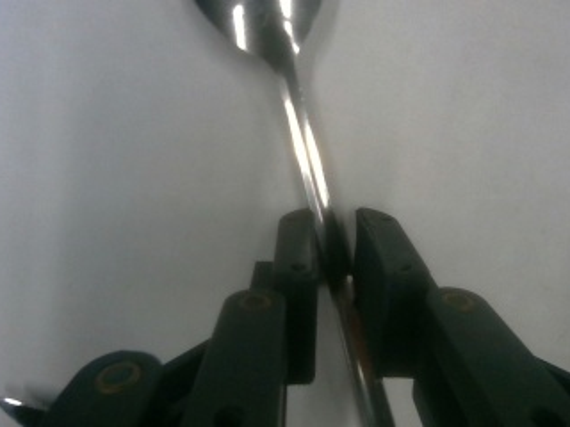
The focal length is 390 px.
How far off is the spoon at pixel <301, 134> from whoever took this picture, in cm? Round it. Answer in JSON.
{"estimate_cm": 11}
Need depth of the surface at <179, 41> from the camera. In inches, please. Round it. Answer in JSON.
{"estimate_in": 4}
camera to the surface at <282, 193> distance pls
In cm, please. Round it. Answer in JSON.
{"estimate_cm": 11}
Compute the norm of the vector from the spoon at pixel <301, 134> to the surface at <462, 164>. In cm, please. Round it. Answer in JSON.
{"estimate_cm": 5}
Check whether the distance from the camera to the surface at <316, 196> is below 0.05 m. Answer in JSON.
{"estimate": false}
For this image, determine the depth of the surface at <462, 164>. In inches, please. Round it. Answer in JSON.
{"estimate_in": 4}
